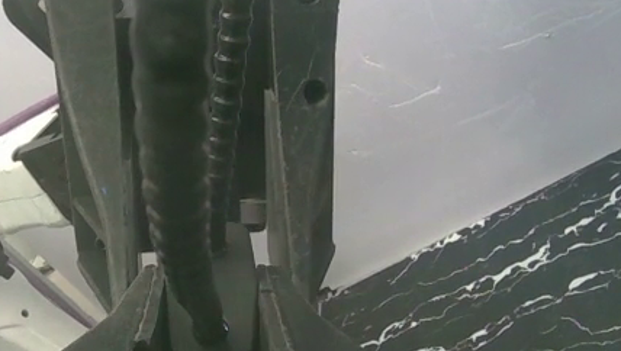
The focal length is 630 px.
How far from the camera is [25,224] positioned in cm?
36.8

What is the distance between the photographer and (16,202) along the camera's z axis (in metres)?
0.356

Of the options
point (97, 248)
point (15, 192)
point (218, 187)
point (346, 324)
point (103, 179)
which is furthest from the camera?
point (346, 324)

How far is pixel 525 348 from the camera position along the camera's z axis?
56.8 cm

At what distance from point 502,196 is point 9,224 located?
591mm

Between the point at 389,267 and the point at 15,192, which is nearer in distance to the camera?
the point at 15,192

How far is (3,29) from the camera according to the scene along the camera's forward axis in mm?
681

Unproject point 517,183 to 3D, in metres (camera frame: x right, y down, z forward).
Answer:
(0.241, 0.010, 0.785)

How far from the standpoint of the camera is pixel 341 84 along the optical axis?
725mm

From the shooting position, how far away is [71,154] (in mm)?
193

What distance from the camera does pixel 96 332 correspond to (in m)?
0.094

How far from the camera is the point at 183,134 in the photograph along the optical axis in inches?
3.09

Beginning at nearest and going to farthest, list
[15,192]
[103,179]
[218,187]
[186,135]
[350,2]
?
[186,135]
[218,187]
[103,179]
[15,192]
[350,2]

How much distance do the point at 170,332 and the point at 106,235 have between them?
64mm

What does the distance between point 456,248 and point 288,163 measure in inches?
22.28

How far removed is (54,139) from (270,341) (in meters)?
0.245

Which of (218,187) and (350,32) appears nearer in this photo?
(218,187)

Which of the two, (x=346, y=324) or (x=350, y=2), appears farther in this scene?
(x=346, y=324)

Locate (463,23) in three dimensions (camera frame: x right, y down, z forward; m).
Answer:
(0.156, -0.158, 0.689)

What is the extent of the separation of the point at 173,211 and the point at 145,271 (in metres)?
0.048

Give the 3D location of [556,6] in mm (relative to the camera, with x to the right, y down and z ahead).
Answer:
(245, -171, 680)

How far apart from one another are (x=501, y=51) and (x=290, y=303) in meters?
0.645

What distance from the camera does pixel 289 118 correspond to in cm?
19.5
